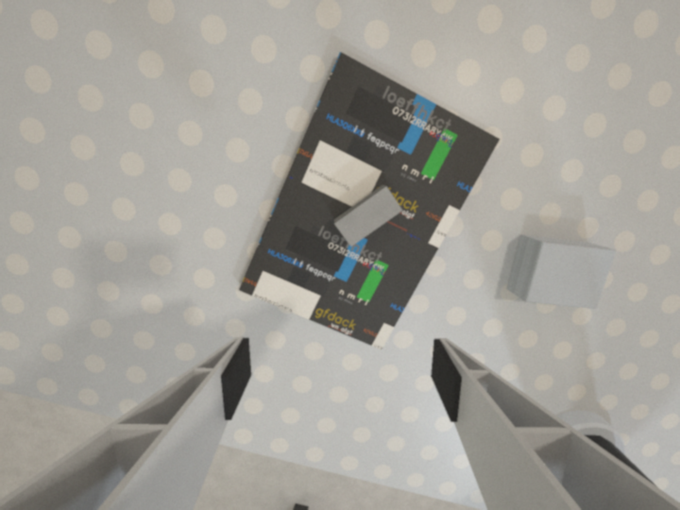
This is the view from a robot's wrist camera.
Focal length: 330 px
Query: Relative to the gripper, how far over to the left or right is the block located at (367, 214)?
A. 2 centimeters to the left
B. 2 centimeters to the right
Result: B
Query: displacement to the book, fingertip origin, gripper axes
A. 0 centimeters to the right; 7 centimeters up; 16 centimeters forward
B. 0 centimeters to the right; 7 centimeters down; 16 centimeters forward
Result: A
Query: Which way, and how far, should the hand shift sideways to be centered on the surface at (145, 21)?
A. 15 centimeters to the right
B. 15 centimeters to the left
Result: B
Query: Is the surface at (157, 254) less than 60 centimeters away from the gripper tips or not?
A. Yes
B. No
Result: A
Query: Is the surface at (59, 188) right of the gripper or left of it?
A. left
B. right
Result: A
